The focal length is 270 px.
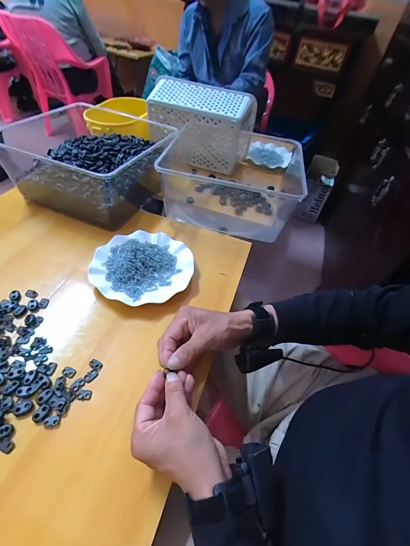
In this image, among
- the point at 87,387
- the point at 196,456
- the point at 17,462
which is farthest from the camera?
the point at 87,387

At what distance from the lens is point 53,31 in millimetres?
1425

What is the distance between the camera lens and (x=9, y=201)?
23.64 inches

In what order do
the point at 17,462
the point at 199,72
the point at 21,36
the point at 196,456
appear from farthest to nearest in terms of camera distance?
the point at 21,36 → the point at 199,72 → the point at 17,462 → the point at 196,456

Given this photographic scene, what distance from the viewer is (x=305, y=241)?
157.2 cm

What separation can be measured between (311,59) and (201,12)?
82.2cm

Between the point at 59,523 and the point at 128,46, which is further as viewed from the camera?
the point at 128,46

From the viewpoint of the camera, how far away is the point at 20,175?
0.61 metres

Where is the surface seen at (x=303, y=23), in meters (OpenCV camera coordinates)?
(0.524, -1.334, 1.438)

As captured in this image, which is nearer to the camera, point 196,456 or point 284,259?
point 196,456

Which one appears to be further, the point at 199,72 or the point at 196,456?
the point at 199,72

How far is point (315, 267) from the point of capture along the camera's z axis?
150.1 centimetres

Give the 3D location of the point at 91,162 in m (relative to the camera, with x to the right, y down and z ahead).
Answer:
(-0.245, -0.237, 0.578)

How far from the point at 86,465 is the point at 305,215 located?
1574 mm

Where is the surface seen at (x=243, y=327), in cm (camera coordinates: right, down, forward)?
(5.3, 7.6, 37.4)

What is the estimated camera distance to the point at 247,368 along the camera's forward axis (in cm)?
38.1

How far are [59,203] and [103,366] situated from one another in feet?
1.23

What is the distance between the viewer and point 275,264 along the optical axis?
4.854 feet

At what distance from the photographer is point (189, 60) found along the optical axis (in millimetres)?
1246

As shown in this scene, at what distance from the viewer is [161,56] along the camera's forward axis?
59.15 inches

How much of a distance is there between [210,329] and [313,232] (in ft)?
4.71

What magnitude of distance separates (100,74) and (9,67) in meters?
0.81

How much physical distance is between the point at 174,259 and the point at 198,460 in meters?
0.35
